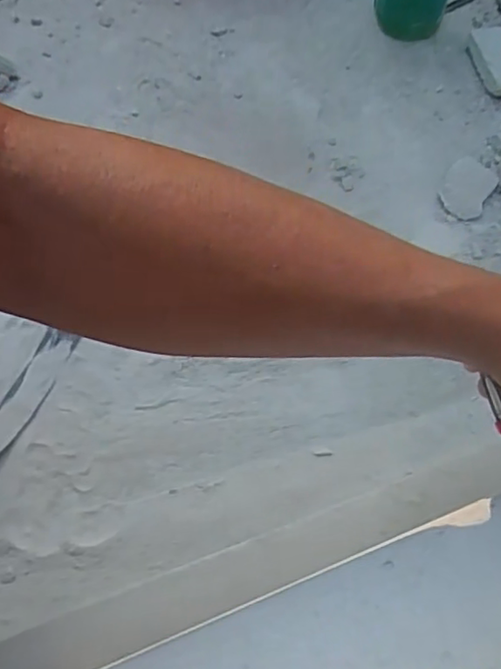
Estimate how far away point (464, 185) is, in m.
0.672
